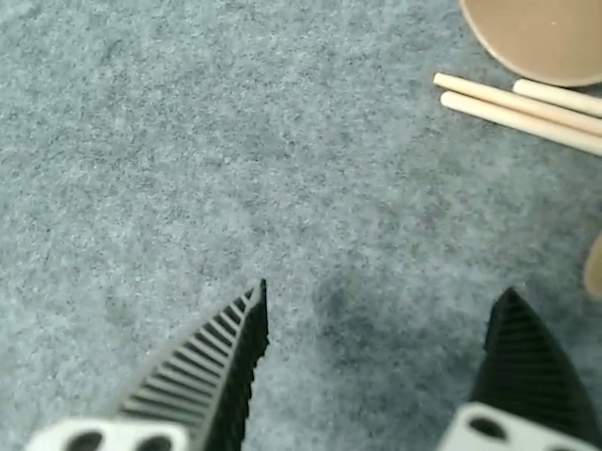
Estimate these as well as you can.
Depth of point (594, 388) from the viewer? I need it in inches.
4.7 in
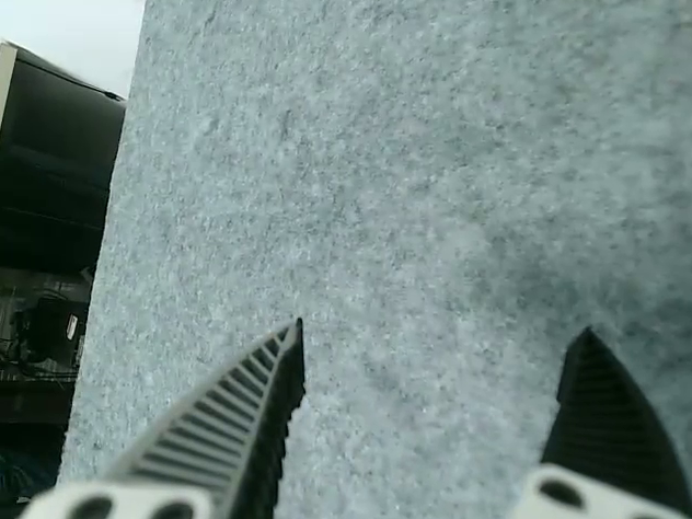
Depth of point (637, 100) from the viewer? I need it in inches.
5.5 in
